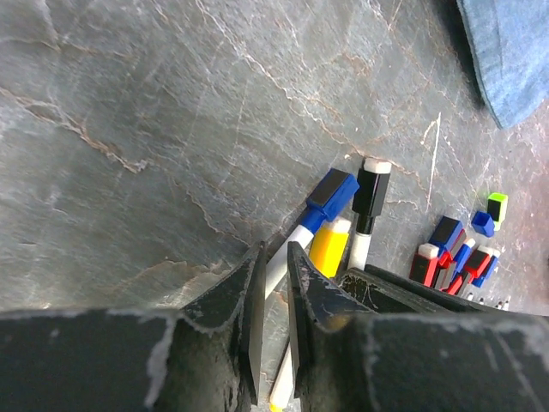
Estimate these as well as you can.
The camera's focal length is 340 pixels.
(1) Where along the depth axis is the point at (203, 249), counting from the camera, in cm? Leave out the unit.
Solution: 13.4
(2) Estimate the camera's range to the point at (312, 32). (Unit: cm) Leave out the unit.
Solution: 13.6
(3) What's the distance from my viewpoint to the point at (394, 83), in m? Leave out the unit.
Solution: 0.176
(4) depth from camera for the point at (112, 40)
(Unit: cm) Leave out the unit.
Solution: 9.6
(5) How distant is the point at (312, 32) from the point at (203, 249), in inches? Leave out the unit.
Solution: 3.9
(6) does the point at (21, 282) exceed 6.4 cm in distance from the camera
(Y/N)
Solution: Y
